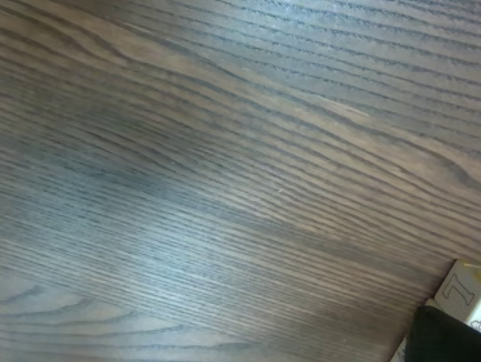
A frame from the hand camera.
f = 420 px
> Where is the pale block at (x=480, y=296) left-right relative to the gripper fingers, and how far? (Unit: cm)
right by 16.5 cm
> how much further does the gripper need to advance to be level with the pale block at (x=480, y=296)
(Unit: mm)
107 mm
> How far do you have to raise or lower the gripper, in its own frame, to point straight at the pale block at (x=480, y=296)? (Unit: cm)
down by 8.6 cm
